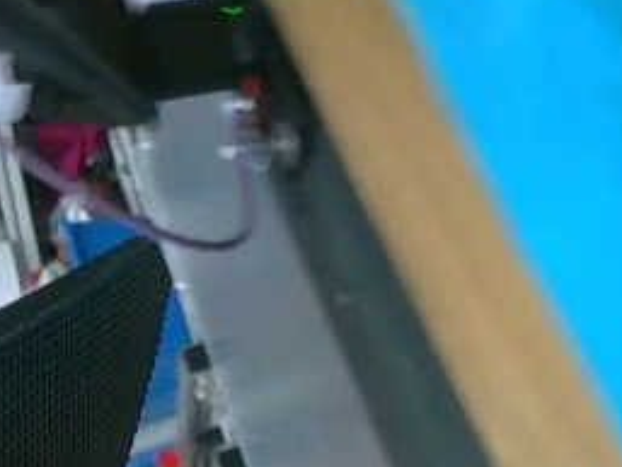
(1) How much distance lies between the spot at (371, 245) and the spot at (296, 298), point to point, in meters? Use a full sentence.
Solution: Taking depth into account, the spot at (371, 245) and the spot at (296, 298) are 0.16 m apart.
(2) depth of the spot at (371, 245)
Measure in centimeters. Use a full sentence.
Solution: The spot at (371, 245) appears at a camera distance of 50 cm.
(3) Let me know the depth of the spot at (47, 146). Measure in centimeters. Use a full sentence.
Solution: From the viewpoint of this photo, the spot at (47, 146) is 269 cm away.
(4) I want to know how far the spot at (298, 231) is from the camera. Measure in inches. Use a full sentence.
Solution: Along the camera's viewing axis, the spot at (298, 231) is 24 in out.
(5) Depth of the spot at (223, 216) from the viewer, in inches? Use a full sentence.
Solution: The distance from the camera to the spot at (223, 216) is 31 in.
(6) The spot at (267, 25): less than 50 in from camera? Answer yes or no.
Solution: Yes.
